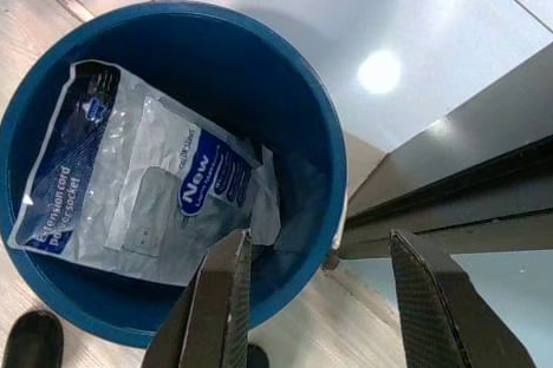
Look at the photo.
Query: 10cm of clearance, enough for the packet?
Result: no
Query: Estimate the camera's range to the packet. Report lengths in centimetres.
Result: about 46.7cm
